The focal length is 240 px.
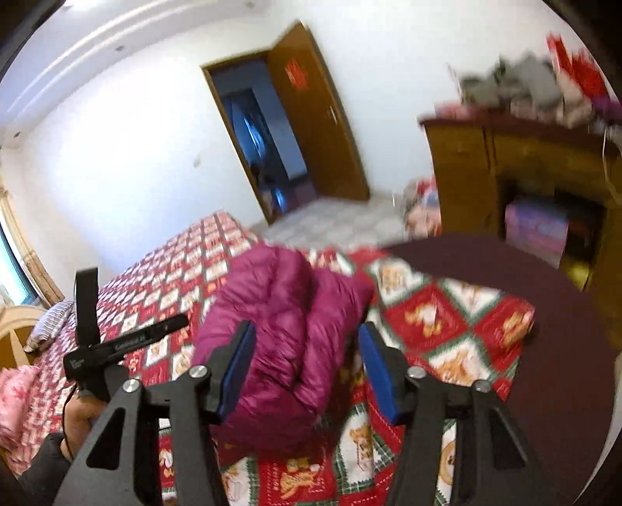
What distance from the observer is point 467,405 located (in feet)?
0.186

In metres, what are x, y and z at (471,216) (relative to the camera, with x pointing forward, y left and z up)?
(0.673, -0.586, 0.168)

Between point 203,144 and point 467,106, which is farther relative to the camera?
point 203,144

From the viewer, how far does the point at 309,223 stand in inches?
94.59

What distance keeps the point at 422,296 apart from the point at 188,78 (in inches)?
106.02

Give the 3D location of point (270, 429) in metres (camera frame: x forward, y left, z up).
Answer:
(0.188, 0.033, -0.159)

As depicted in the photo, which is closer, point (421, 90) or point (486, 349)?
point (486, 349)

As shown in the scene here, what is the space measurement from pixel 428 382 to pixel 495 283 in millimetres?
338

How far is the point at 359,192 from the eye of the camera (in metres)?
2.095

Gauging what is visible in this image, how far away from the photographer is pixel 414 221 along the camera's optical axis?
48.91 inches

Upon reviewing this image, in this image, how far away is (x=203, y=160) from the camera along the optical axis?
6.679 ft

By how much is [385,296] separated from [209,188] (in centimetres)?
223.5

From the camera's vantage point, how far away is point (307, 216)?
102.30 inches

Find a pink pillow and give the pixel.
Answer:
[16, 405]

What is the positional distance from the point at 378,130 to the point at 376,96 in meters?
0.276

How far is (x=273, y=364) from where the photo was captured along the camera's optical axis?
0.218 m

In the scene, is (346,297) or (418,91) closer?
(346,297)

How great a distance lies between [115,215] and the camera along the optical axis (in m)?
1.774
